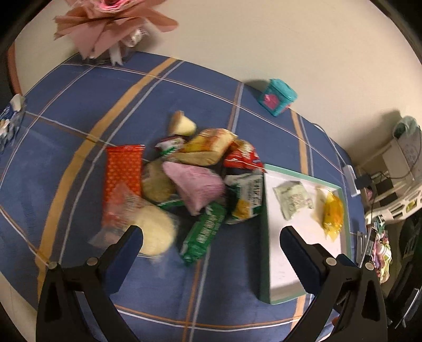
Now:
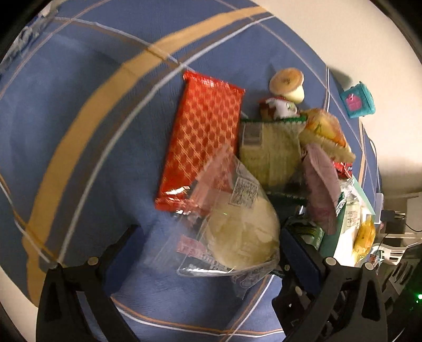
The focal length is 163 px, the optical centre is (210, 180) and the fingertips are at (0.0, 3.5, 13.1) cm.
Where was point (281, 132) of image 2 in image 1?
[159, 163]
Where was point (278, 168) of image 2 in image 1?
[159, 186]
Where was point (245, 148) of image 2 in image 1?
[143, 181]
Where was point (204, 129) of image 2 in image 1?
[119, 178]
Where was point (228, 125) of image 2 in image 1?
[132, 171]
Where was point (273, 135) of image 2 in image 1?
[155, 167]
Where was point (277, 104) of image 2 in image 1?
[161, 145]
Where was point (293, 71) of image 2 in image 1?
[176, 113]
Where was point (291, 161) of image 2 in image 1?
[166, 179]
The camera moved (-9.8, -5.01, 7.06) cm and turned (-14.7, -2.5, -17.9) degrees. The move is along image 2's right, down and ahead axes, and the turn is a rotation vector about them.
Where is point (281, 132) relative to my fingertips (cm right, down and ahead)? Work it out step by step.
Match in image 1: (159, 163)
Lens distortion: too large to triangulate
Depth by eye ≈ 12.1 cm
Right of the camera ≈ 5.9 cm
Down from the camera ≈ -4.0 cm
From the fingertips = (right, down, depth) − fingertips = (5.9, -4.0, 12.1) − (0.0, 3.5, 13.1) = (5.9, -7.5, -1.0) cm
Between the fingers? no
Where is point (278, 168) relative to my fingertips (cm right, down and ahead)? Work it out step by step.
Match in image 1: (159, 186)
Lens distortion: small
Without the rotation = (159, 186) rotated by (14.7, 2.5, 17.9) degrees = (172, 129)
Parallax in x = 172 − 278 = -106 px
Pixels from centre = 172 − 210 = -38 px
Depth = (focal length × move right − pixels from centre × move ahead) / parallax = (163 × (-9.8) − (-38) × 7.06) / (-106) = (-1597.4 − (-268.28)) / (-106) = -1329.12 / (-106) = 12.5 cm
Right of the camera ≈ 5.6 cm
Down from the camera ≈ -1.0 cm
From the fingertips = (right, down, depth) − fingertips = (5.6, -1.0, 12.5) − (0.0, 3.5, 13.1) = (5.6, -4.5, -0.6) cm
Between the fingers? no
